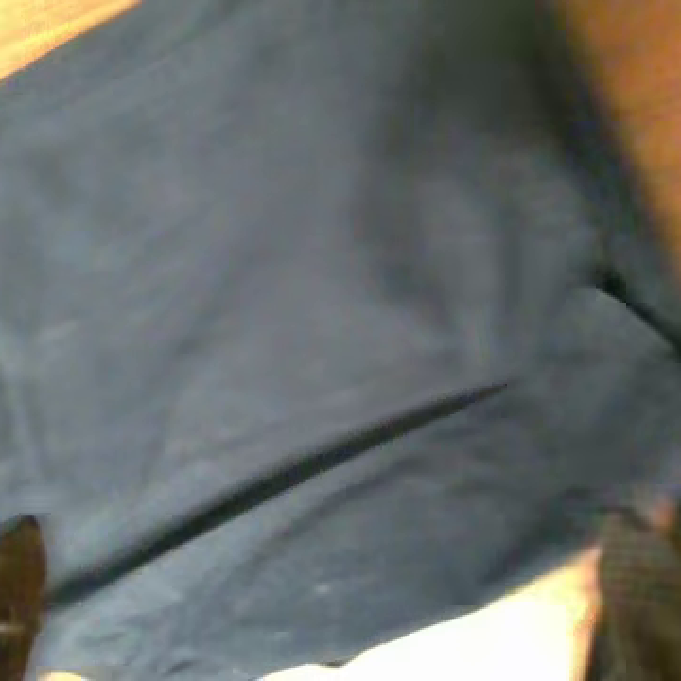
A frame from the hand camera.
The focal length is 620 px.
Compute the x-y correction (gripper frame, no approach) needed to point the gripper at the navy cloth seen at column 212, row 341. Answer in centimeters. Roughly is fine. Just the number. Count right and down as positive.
-5, 4
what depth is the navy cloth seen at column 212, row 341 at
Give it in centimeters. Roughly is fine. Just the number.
27
